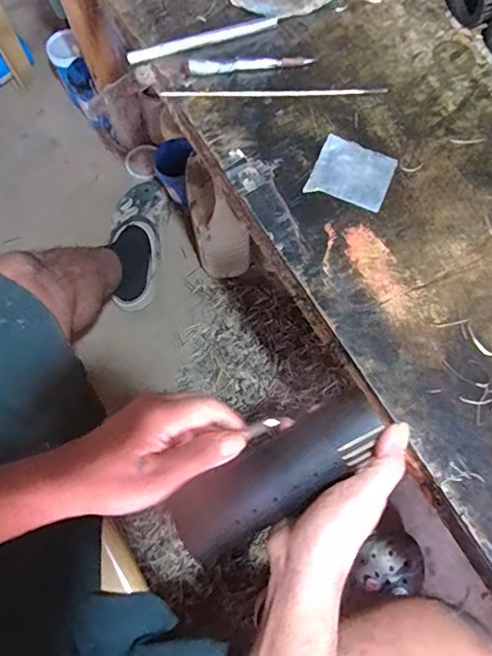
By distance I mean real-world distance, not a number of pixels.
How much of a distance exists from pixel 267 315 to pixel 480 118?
52.6 cm

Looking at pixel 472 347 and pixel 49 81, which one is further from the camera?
pixel 49 81

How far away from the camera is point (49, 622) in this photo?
16.34 inches

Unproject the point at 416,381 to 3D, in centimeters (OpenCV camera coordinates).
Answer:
(13.8, 4.2, 40.9)

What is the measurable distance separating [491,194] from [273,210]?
204mm

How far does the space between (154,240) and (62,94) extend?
1.333 feet

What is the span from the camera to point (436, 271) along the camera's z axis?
0.438 metres

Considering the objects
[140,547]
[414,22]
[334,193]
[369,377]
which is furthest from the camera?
[140,547]

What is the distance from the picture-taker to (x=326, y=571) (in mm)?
341

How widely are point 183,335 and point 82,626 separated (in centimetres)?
58.4

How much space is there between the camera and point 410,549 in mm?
797

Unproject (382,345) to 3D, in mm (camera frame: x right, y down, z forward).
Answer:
(113, 13, 417)

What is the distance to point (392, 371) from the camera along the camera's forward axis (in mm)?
411

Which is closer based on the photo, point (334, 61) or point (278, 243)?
point (278, 243)

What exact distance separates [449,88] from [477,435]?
342mm

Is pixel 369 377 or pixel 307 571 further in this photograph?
pixel 369 377

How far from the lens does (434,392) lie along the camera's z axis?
40.6cm

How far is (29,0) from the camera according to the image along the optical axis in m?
1.171

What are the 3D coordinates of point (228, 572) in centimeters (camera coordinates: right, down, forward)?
(-2.8, 38.3, 80.8)

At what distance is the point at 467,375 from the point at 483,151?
225mm

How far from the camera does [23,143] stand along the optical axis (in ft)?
3.630

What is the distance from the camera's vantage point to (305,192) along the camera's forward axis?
45.8cm

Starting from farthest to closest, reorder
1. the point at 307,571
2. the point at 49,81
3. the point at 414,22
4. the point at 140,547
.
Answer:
the point at 49,81 → the point at 140,547 → the point at 414,22 → the point at 307,571
